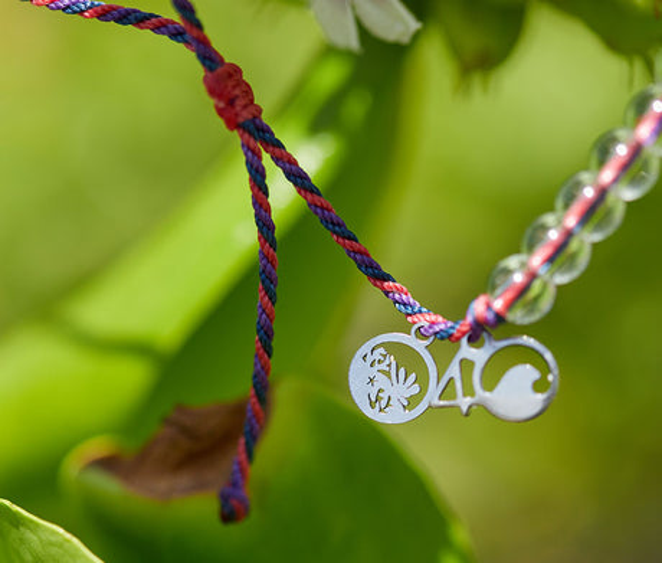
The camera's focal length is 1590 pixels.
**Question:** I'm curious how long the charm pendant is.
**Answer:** I'd put the charm pendant at 0.020m.

